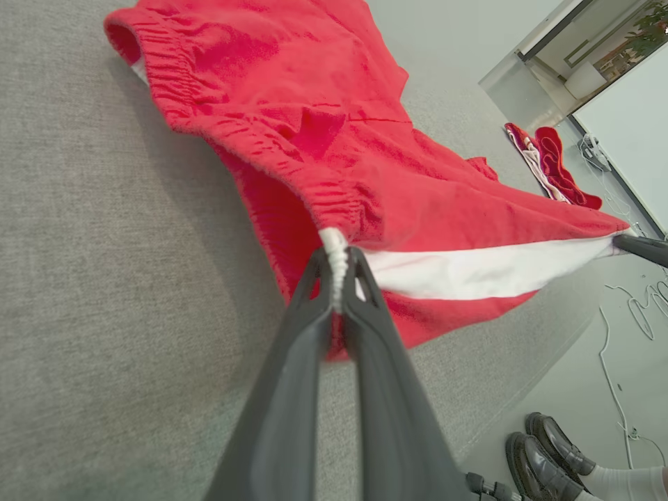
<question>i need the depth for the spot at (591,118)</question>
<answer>333.9cm</answer>
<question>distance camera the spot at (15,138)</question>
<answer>12.7cm</answer>
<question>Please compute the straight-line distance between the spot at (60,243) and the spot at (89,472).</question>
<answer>8.0cm</answer>
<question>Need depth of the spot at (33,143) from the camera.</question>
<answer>13.0cm</answer>
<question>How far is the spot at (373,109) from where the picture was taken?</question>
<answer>27.4cm</answer>
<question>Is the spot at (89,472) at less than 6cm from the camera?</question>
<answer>No</answer>
